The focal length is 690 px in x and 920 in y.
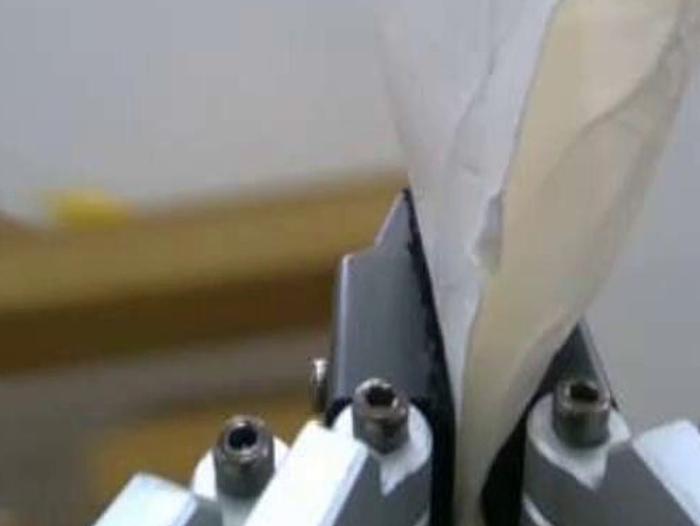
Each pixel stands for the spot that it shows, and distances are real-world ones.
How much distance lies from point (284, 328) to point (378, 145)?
39.4 cm

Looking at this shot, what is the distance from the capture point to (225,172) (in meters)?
1.662

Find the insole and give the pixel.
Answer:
[529, 18]

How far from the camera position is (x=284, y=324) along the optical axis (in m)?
1.633

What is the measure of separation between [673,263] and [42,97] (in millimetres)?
1515

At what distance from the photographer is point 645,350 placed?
154.7 centimetres

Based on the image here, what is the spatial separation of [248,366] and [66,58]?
70.6 centimetres

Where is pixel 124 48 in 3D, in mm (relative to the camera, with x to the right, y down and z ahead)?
(-539, -387, 1654)

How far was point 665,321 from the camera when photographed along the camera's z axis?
5.064ft

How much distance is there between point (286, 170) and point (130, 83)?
0.410m

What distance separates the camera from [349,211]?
1.036 meters

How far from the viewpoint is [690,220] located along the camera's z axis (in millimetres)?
1533

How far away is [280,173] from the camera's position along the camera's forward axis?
159.5 centimetres

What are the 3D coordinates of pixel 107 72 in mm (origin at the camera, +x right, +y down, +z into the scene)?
(-580, -345, 1660)

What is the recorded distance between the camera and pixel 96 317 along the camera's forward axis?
1.608m
